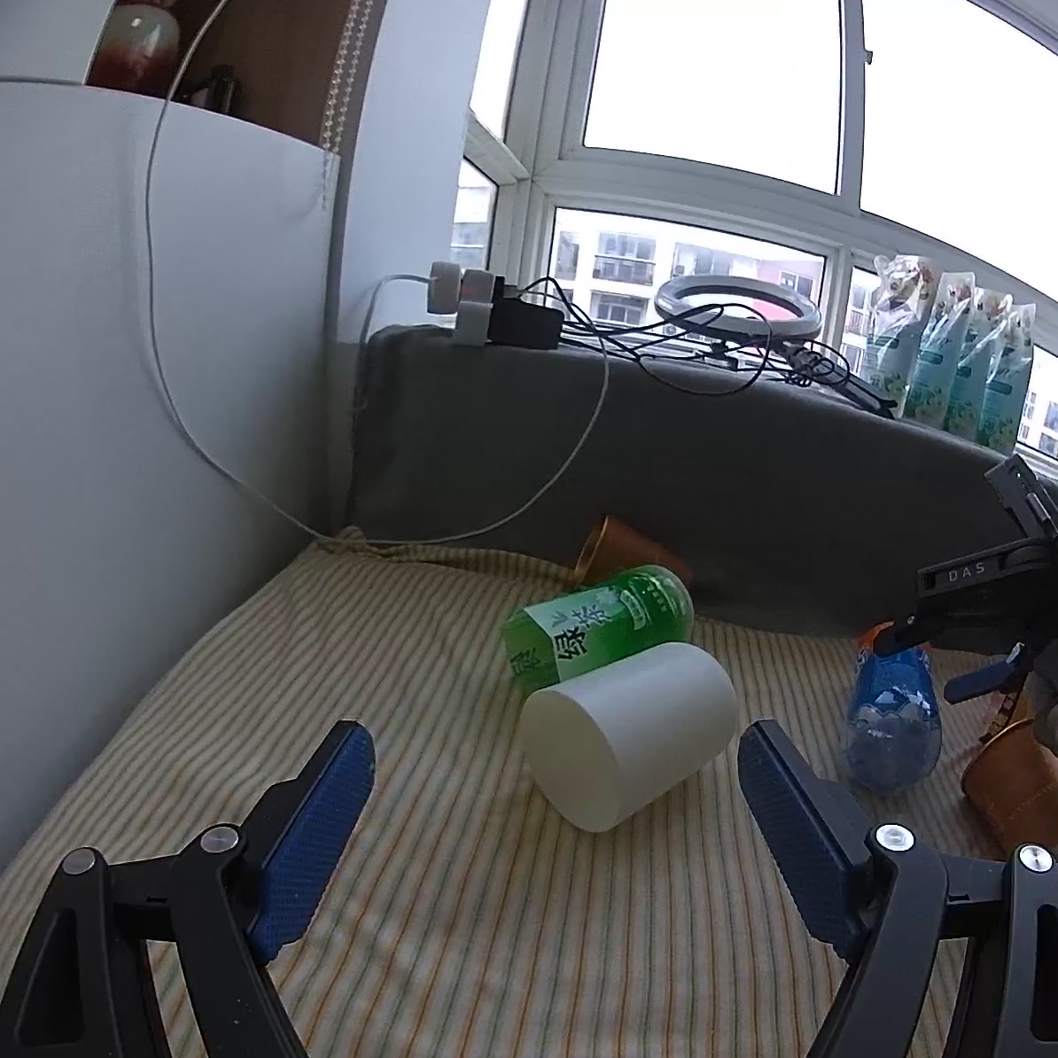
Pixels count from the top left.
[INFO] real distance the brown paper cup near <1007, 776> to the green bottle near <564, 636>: 284 mm.
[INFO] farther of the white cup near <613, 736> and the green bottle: The green bottle.
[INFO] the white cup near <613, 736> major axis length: 111 mm.
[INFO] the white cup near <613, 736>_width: 67 mm.
